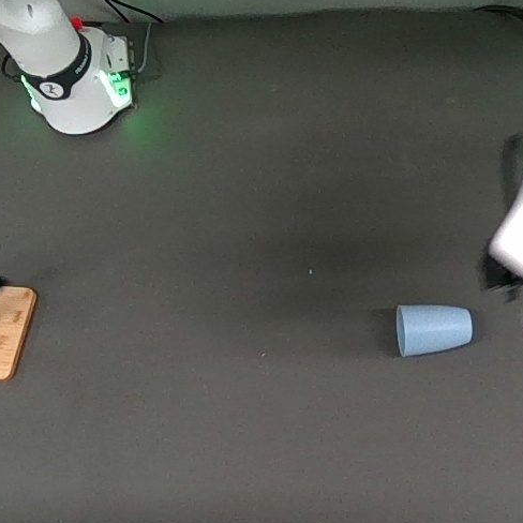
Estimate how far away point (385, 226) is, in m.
1.18
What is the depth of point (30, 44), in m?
1.07
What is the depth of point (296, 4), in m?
1.34
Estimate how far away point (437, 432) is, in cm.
105.2
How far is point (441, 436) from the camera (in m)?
1.05
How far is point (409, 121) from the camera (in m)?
1.24
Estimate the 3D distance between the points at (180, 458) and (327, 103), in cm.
66.9
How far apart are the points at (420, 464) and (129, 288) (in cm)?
55.5
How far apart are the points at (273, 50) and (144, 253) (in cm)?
46.0
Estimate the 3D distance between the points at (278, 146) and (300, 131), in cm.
4.8
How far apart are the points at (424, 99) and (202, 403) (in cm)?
66.2
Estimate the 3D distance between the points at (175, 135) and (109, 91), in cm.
13.1
